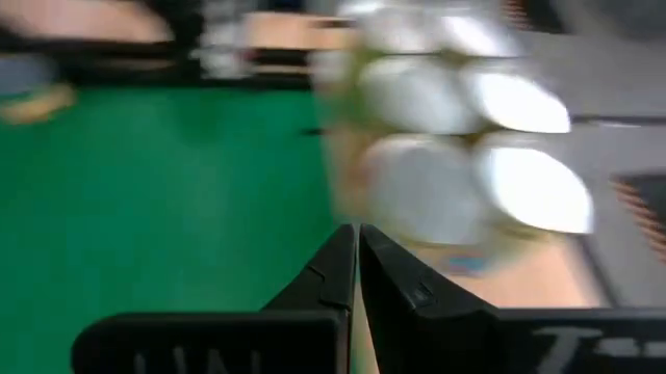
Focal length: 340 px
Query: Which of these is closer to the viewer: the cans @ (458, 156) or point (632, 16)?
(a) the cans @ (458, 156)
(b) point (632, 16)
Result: a
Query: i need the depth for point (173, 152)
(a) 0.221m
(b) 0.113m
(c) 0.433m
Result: c
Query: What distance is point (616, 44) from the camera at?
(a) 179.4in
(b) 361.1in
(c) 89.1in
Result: c
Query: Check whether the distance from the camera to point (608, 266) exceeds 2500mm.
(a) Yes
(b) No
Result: b
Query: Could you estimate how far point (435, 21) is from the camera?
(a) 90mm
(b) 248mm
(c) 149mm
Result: b
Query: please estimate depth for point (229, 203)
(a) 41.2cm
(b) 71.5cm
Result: a
